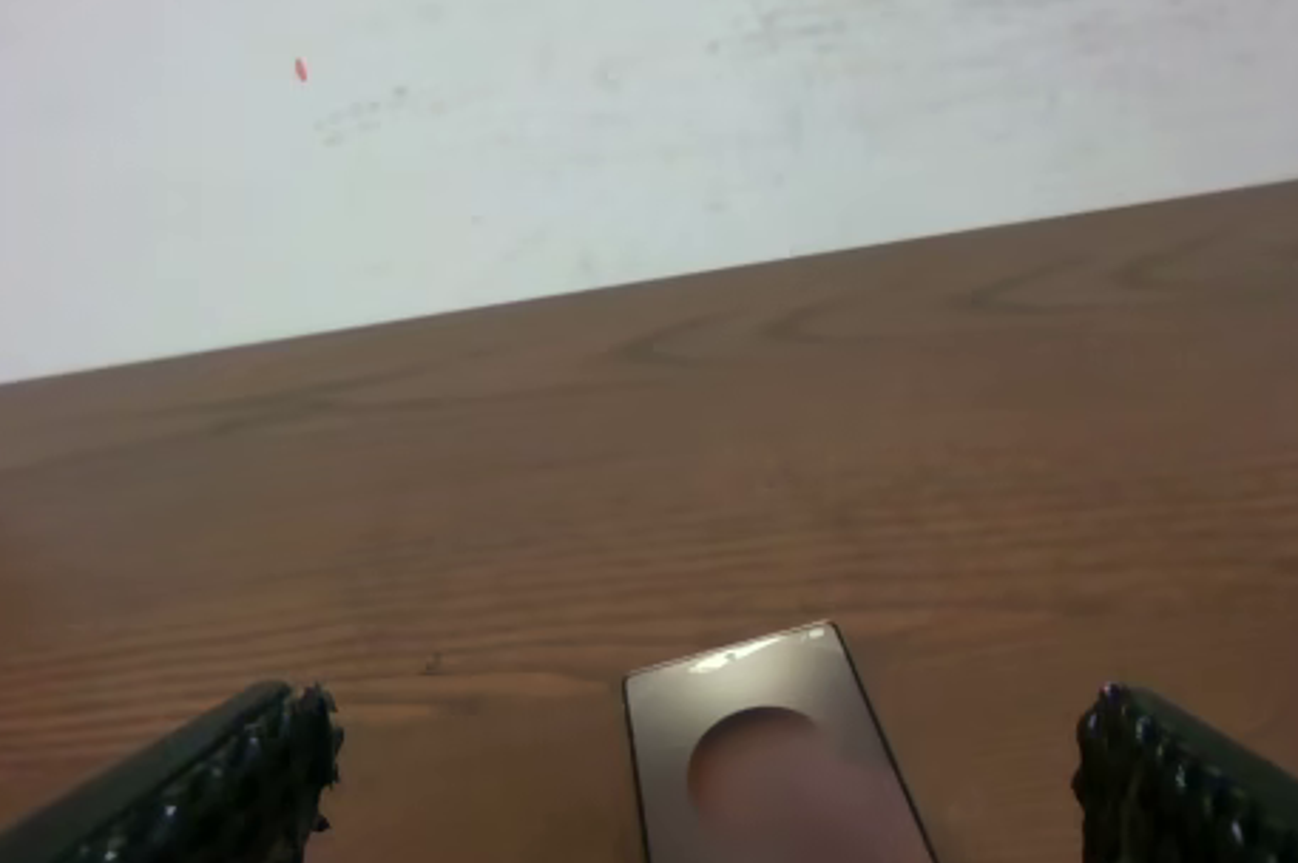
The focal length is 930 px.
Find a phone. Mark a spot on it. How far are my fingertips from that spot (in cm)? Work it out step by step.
Where the fingertips would meet: at (697, 736), depth ≈ 9.5 cm
Phone: at (785, 836), depth ≈ 25.1 cm
Forward = object depth - fingertip depth = 25.1 - 9.5 = 15.6 cm
Right of the fingertips ≈ 2.2 cm
Down from the fingertips ≈ 8.3 cm
Straight-line distance = sqrt(forward^2 + right^2 + down^2) = sqrt(15.6^2 + 2.2^2 + 8.3^2) = 17.8 cm
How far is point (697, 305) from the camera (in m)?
0.572
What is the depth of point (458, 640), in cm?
34.9
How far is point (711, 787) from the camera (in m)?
0.267
